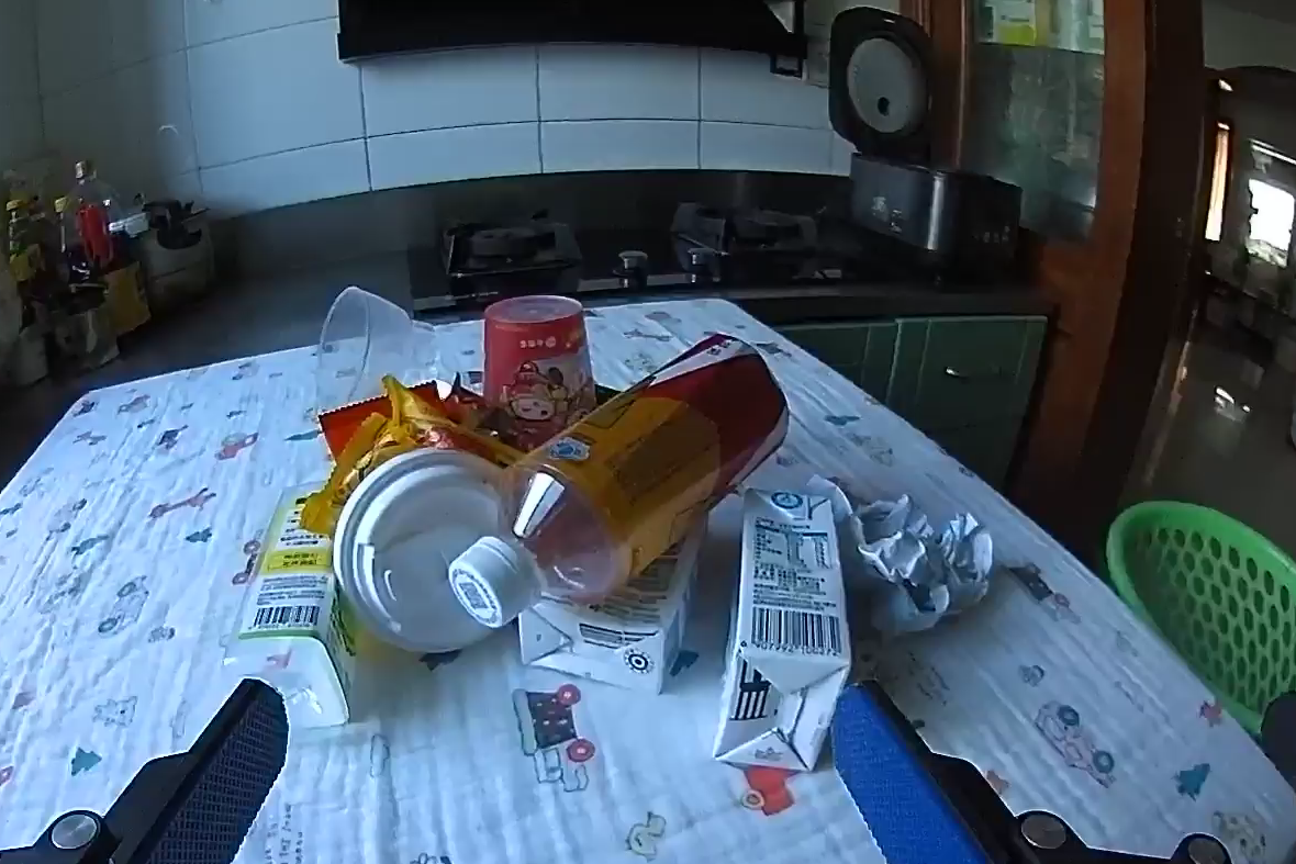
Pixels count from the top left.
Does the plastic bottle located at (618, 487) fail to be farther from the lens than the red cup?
yes

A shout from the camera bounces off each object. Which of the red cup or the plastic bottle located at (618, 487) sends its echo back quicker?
the plastic bottle

